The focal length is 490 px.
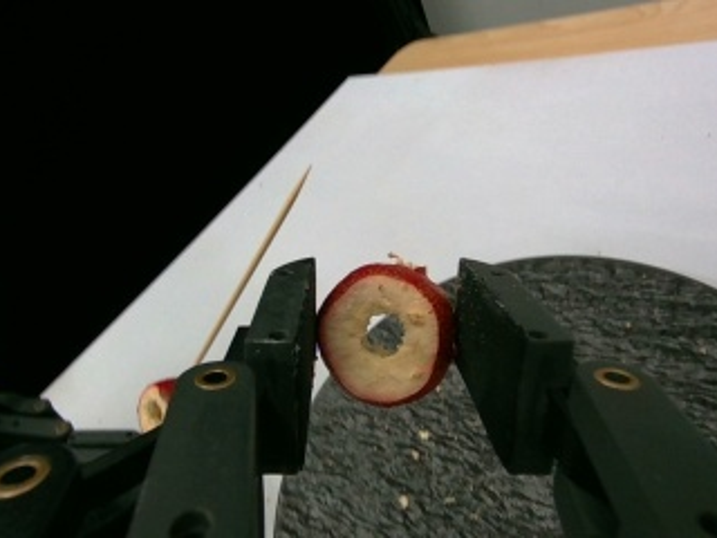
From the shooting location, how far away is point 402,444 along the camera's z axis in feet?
0.725

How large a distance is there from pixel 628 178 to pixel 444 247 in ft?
0.354

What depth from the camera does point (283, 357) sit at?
0.071 meters

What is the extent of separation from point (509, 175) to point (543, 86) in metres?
0.099

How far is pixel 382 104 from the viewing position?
1.635 feet

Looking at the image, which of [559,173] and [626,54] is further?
[626,54]

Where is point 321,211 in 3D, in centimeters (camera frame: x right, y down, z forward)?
(-3.2, -4.9, 41.8)

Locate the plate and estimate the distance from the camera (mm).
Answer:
(655, 337), 190 mm

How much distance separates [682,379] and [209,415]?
181 millimetres

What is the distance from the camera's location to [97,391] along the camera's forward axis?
16.23 inches

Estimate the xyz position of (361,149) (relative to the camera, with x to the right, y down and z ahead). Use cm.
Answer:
(0.3, -11.2, 45.5)

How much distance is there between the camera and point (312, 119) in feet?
1.868

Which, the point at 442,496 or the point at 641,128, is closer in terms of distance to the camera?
the point at 442,496

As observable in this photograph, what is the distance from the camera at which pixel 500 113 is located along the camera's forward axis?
1.232ft

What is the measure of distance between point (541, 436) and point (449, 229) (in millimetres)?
249

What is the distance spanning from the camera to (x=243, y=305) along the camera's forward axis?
0.384 metres

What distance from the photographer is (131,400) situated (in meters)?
0.377

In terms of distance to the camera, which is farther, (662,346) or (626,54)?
(626,54)
